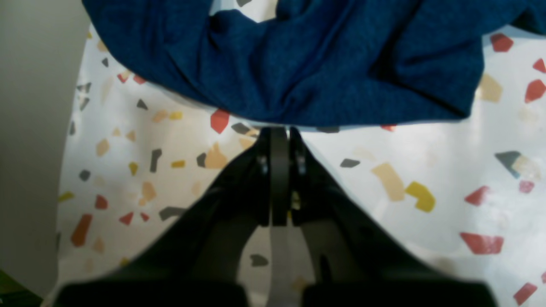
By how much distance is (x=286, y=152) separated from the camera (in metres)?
0.10

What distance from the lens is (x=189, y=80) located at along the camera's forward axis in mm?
135

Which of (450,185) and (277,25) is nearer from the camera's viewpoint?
(450,185)

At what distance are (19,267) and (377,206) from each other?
0.27 m

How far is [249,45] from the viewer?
129 mm

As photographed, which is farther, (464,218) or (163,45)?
(163,45)

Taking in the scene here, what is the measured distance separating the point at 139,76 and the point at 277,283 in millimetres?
148

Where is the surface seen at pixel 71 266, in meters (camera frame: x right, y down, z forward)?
(-0.128, 0.069, 0.141)

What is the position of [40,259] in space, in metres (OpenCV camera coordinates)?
(-0.178, 0.078, 0.170)

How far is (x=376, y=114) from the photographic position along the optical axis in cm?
10.5

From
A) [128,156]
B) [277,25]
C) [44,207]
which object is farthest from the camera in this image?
[44,207]

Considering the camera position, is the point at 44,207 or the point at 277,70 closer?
the point at 277,70

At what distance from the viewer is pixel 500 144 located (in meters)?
0.09

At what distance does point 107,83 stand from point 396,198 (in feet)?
0.60

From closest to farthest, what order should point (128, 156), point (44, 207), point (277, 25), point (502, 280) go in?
point (502, 280)
point (277, 25)
point (128, 156)
point (44, 207)

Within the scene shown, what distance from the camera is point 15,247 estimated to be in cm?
18.0

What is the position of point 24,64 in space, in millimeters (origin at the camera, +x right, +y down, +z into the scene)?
(-219, -80, 196)

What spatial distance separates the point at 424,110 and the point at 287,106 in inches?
2.41

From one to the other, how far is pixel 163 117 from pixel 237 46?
0.205ft

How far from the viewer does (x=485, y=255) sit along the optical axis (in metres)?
0.09

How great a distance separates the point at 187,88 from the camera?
0.450ft

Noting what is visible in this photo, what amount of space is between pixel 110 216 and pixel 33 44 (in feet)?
0.59

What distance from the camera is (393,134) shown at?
0.10 metres
